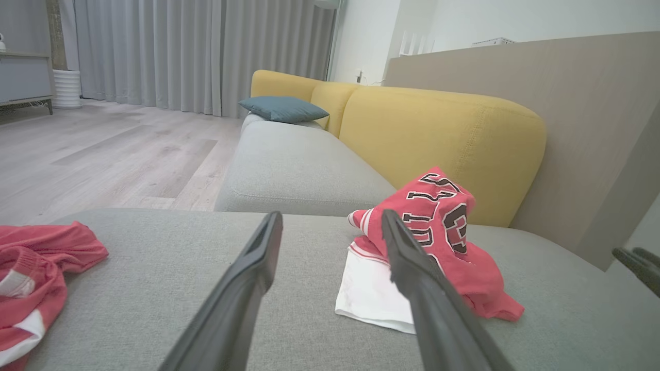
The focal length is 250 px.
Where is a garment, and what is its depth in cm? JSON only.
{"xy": [431, 204], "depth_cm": 31.9}
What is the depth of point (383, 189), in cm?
78.8
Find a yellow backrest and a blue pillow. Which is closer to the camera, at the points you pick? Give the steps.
Yellow backrest: at (413, 129), depth ≈ 86.6 cm
Blue pillow: at (287, 110), depth ≈ 165.7 cm
Comparison: 86.6 < 165.7
Closer to the camera: yellow backrest
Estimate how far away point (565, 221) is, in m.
0.680
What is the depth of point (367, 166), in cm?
101.8
